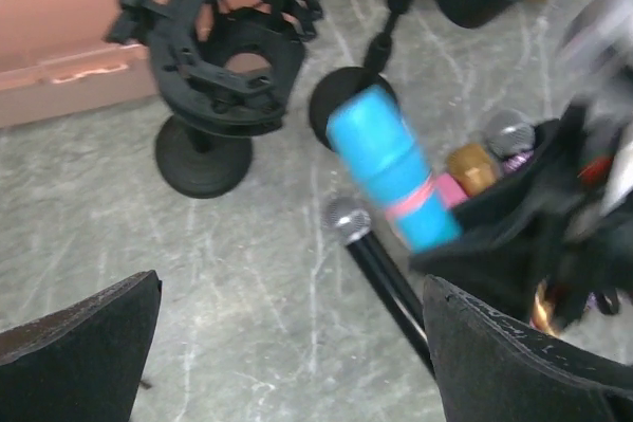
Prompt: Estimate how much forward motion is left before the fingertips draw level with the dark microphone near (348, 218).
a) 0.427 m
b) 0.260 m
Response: b

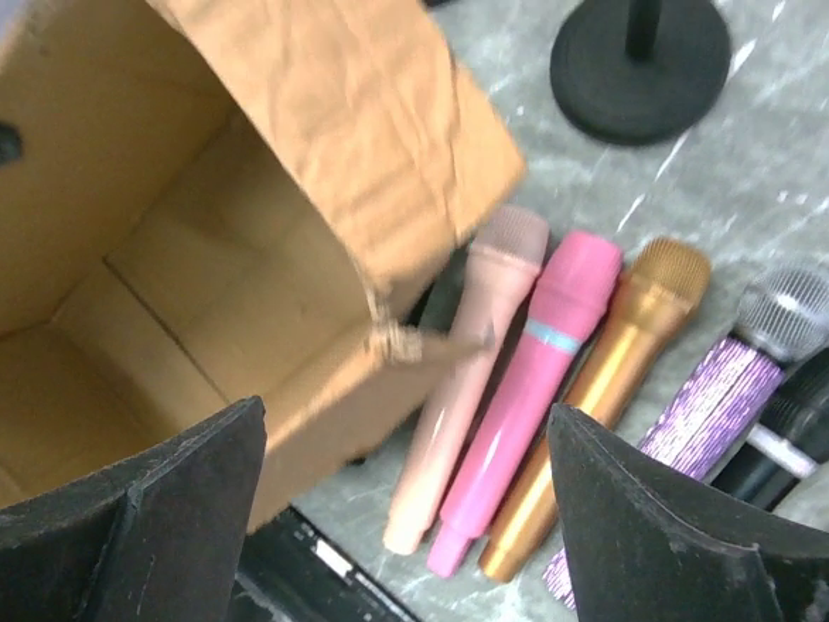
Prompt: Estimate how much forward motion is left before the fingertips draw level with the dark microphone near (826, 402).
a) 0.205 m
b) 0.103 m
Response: b

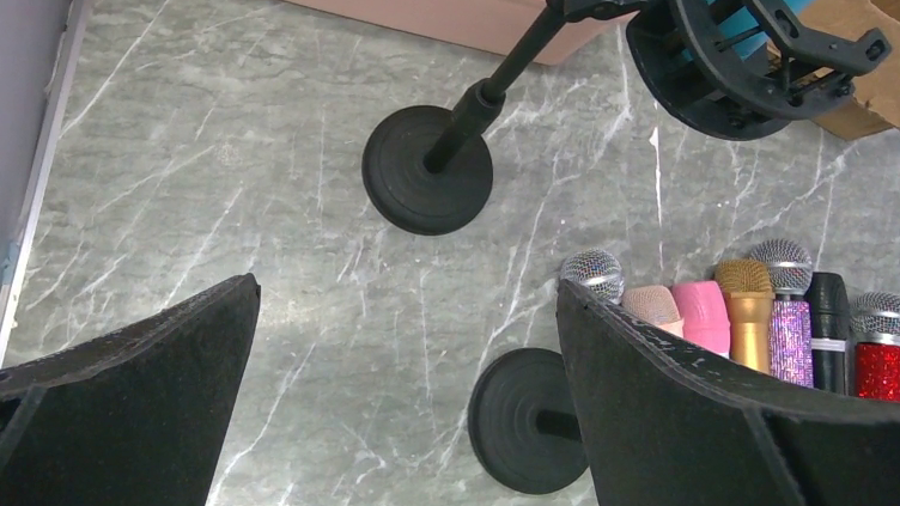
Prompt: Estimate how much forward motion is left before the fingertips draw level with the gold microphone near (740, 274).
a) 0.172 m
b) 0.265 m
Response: a

